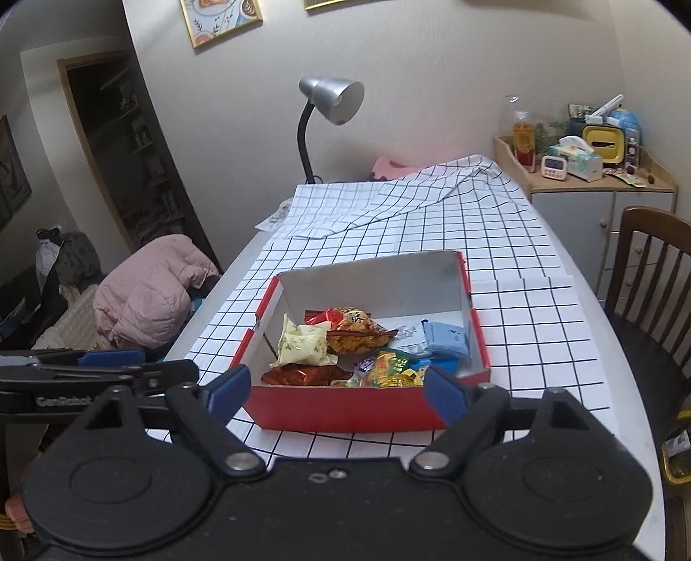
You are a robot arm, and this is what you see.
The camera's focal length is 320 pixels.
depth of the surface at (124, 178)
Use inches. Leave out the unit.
109.2
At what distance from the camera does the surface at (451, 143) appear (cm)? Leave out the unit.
98.3
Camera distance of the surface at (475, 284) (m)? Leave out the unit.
0.520
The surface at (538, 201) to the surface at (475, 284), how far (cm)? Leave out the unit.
42.3
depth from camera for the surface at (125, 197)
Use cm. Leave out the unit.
287.8
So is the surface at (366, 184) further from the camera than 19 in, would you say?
Yes
